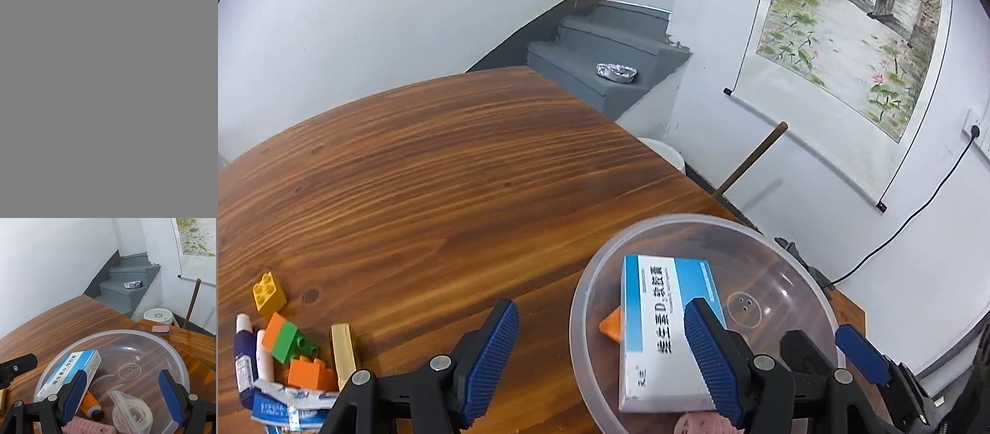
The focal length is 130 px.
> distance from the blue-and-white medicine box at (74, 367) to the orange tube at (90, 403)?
0.06m
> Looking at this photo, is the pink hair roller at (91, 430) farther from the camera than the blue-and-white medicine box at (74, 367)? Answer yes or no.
no
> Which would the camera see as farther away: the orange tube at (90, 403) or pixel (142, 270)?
pixel (142, 270)
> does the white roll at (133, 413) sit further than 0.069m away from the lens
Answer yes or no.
yes
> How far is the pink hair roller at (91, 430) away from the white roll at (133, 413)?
0.05m
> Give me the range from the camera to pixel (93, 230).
1.62m
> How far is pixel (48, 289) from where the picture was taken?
1.74m
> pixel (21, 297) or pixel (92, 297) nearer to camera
pixel (21, 297)
